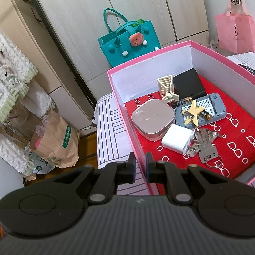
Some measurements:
Given 50cm, is the cream clip seen at 167,88 nearer the camera than that? (Y/N)
Y.
Please give distance of the cream clip seen at 167,88 from the white charger seen at 176,142. Give it in cm.
12.4
Is it the yellow starfish seen at 192,112 or the paper bag seen at 55,139 that's closer to the camera?
yellow starfish
If I'm looking through this camera, how far away is the black battery seen at 188,84 (cm)?
28.5
